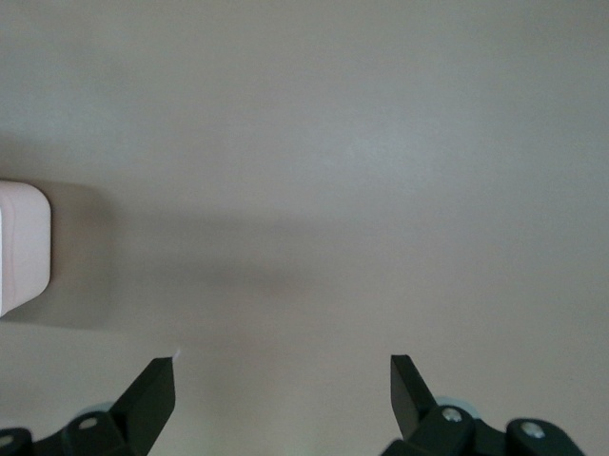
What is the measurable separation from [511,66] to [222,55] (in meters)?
0.444

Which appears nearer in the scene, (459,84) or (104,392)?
(459,84)

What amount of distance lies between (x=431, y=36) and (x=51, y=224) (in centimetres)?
68.3

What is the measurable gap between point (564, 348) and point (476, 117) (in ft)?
1.349

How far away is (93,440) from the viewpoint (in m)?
0.101

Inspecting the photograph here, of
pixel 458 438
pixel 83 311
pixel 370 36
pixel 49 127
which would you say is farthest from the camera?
pixel 83 311

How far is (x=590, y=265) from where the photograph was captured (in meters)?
0.589

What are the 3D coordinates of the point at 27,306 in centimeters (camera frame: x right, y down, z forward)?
(-48.7, 13.4, 63.5)

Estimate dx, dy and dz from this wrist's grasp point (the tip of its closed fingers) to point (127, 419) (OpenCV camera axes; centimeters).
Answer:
(-4.5, 0.0, -5.0)

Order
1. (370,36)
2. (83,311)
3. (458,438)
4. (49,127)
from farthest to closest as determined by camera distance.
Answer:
(83,311), (49,127), (370,36), (458,438)

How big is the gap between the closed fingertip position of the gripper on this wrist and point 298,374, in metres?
0.508

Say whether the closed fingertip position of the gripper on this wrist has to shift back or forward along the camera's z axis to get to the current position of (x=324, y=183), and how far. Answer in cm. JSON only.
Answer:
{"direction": "forward", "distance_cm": 42.6}

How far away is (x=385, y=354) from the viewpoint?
62.3cm

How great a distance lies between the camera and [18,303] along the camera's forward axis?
55.4 cm

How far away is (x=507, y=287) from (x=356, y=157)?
327 millimetres

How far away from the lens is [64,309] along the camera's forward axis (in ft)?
2.080

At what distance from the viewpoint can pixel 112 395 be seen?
0.652 metres

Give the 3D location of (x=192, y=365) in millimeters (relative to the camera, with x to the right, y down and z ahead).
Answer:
(-199, 237, 638)

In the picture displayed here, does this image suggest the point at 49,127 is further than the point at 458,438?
Yes

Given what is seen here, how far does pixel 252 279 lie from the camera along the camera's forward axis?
61.5 centimetres

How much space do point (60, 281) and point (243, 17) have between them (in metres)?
0.533

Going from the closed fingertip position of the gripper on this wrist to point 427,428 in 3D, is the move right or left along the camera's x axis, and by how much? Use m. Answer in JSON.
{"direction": "right", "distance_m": 0.043}

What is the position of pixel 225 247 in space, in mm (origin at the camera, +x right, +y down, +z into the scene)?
(-134, 30, 609)

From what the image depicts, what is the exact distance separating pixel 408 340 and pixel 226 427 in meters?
0.357

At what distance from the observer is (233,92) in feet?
1.891

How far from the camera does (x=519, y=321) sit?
606 mm

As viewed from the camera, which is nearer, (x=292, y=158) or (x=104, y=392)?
(x=292, y=158)
